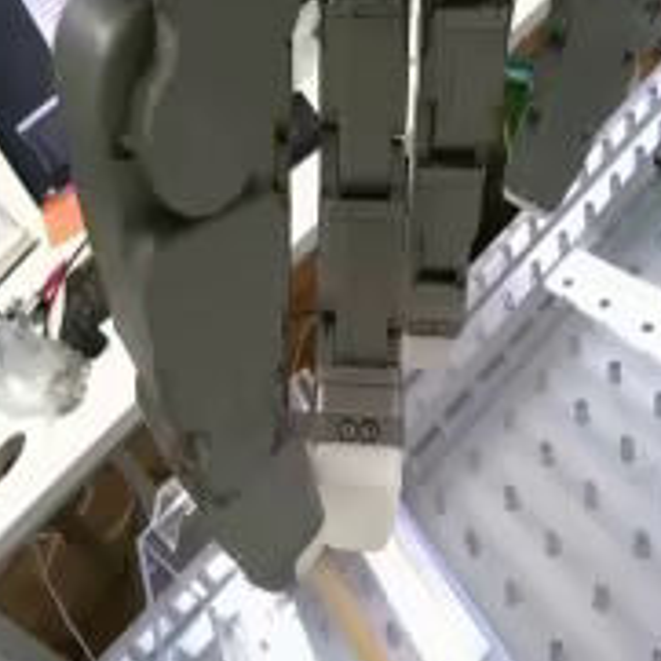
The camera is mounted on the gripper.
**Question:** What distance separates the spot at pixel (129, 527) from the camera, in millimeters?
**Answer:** around 1429 mm

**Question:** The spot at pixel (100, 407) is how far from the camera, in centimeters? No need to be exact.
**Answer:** around 56 cm

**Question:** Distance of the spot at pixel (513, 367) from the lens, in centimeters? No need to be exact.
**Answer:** around 31 cm

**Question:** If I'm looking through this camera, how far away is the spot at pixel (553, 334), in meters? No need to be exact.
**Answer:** around 0.30 m

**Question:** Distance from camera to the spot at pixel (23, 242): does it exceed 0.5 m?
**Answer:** yes

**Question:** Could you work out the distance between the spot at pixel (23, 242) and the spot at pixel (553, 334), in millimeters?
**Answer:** around 1048 mm

